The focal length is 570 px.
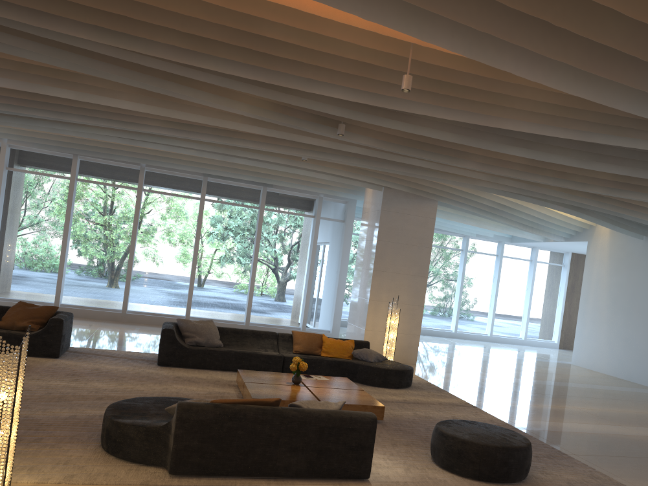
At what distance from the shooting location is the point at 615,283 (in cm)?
1468

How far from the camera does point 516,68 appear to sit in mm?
4586

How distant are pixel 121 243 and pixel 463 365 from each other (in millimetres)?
8209

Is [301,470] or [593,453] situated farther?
[593,453]

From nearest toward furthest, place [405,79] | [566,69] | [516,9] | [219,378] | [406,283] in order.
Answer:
[516,9], [566,69], [405,79], [219,378], [406,283]

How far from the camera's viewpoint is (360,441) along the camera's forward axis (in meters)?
4.75

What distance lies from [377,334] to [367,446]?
7.09 m

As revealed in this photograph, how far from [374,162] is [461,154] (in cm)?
158

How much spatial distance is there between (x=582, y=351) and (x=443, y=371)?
6.17 meters

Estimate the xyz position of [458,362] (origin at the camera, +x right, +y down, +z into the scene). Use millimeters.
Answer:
(3125, 2791, 13145)

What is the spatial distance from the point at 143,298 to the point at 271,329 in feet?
9.89

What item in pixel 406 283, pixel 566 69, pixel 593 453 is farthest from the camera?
pixel 406 283

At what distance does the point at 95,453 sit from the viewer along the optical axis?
4.71 metres

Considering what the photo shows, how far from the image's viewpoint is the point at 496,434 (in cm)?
550

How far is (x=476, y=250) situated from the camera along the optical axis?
1963 centimetres

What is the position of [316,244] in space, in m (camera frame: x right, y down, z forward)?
(-0.17, 0.04, 14.03)

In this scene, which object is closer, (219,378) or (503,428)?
(503,428)

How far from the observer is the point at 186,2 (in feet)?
16.5

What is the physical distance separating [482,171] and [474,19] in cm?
518

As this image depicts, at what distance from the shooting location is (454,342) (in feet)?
58.6

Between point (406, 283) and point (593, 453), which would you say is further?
point (406, 283)

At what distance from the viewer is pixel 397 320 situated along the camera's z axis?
423 inches

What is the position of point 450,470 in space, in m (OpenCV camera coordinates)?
(1.19, 2.15, 5.26)
